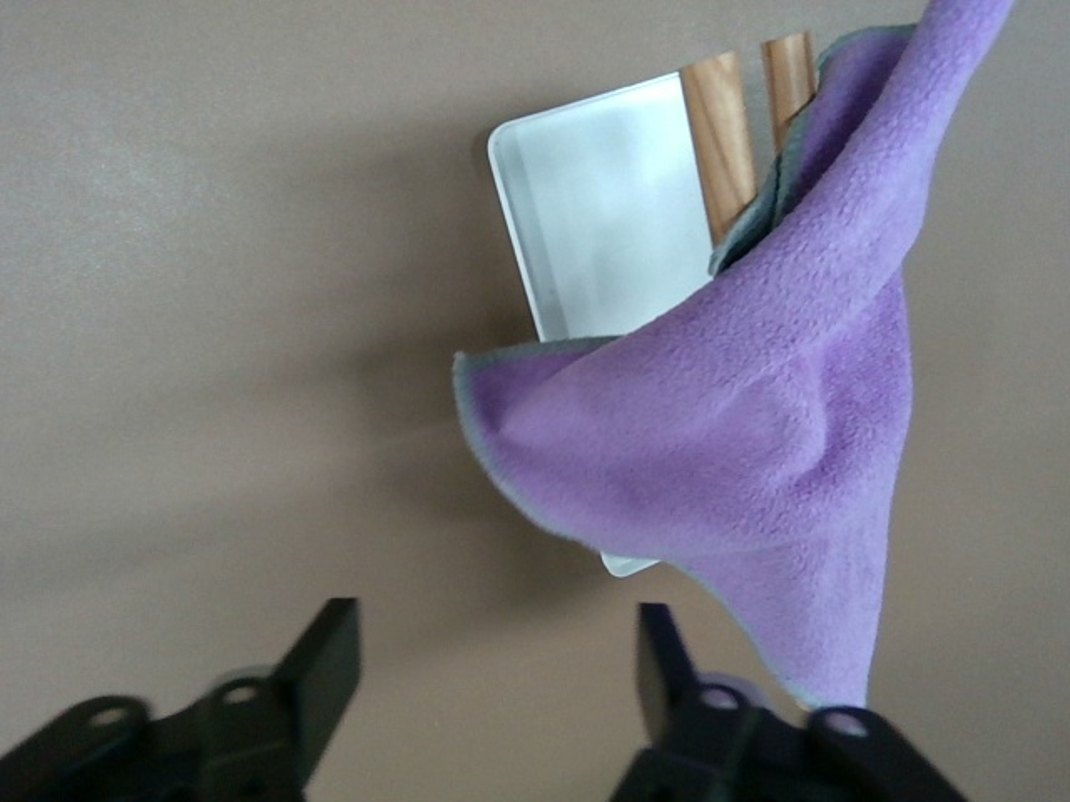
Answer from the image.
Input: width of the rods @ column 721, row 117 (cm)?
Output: approx. 1.4 centimetres
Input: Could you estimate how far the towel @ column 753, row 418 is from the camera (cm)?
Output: approx. 19.5 centimetres
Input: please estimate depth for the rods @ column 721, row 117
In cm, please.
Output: approx. 17.0 centimetres
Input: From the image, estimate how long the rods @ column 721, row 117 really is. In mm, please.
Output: approx. 41 millimetres
